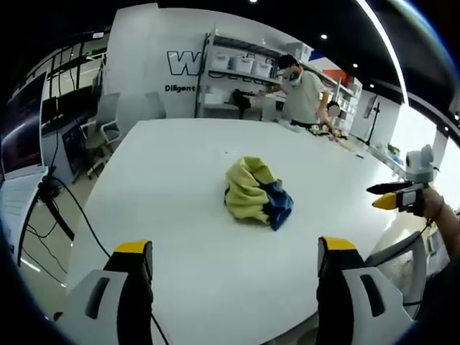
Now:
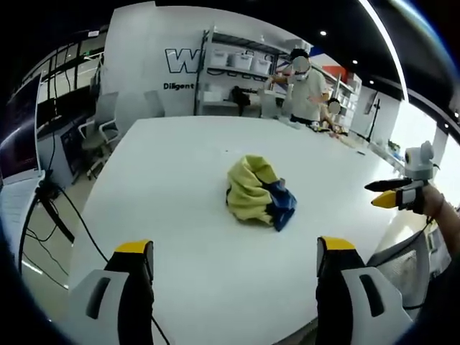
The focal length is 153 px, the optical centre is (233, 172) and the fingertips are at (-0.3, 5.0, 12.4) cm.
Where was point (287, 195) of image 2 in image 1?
[283, 196]
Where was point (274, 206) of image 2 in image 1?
[270, 206]
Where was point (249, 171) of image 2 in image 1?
[246, 171]
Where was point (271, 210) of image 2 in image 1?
[268, 210]
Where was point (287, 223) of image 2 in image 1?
[284, 223]
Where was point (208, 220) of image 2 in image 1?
[207, 219]
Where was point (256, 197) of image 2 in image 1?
[253, 196]
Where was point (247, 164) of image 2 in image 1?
[245, 164]
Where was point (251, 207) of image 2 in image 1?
[248, 206]
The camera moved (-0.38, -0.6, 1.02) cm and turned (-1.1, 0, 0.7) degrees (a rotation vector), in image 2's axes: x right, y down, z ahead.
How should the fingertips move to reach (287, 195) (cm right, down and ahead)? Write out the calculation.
Match in image 1: (283, 196)
Lens distortion: small
With the camera's turn undone = (283, 196) rotated by (1.1, 0, -0.7) degrees = (283, 192)
Disparity in x = 283 − 287 = -4 px, too small to triangulate
Depth ≈ 35.7 cm
Right of the camera ≈ 13.3 cm
Down from the camera ≈ 5.9 cm
Offset = (right, down, depth) − fingertips = (13.3, 5.9, 35.7) − (-0.3, 5.0, 12.4) = (13.6, 0.9, 23.3) cm
Between the fingers? no
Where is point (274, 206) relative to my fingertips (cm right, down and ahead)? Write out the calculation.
Match in image 1: (270, 206)
Lens distortion: small
With the camera's turn undone = (270, 206) rotated by (1.1, 0, -0.7) degrees = (270, 202)
Disparity in x = 270 − 274 = -4 px, too small to triangulate
Depth ≈ 31.5 cm
Right of the camera ≈ 8.8 cm
Down from the camera ≈ 7.4 cm
Offset = (right, down, depth) − fingertips = (8.8, 7.4, 31.5) − (-0.3, 5.0, 12.4) = (9.1, 2.4, 19.1) cm
Between the fingers? no
